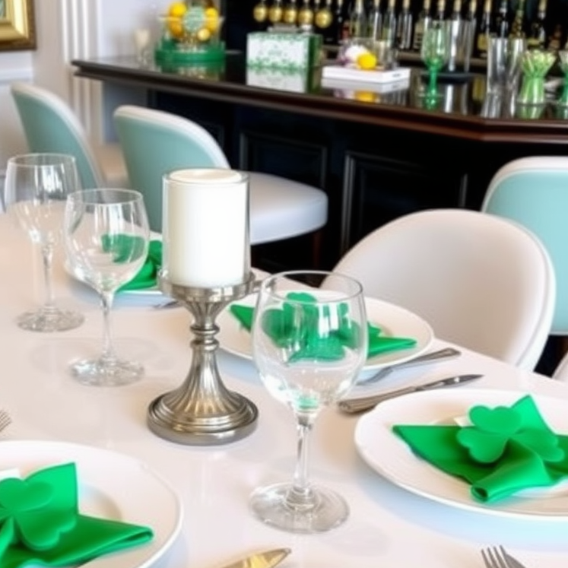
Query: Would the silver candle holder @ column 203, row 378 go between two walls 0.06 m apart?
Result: No.
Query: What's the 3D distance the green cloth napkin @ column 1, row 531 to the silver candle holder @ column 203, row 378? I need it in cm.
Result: 30.4 cm.
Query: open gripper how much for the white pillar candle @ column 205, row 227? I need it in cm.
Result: 7.5 cm.
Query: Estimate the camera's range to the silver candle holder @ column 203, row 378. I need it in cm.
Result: 142.8 cm.
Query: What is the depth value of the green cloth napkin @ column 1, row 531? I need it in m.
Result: 1.192 m.
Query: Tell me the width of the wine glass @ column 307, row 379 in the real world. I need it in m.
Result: 0.076 m.
